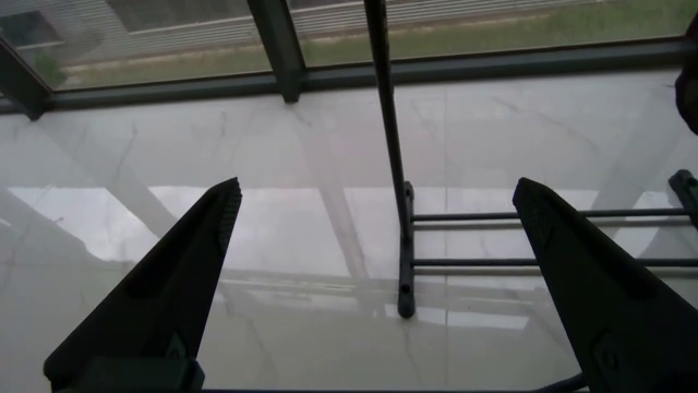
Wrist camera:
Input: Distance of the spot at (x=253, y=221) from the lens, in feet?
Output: 3.9 ft
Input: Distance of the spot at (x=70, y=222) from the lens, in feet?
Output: 4.5 ft
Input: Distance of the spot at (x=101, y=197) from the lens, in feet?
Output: 4.7 ft
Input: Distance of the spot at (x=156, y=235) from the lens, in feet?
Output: 4.1 ft
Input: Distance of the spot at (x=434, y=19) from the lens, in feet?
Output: 4.6 ft
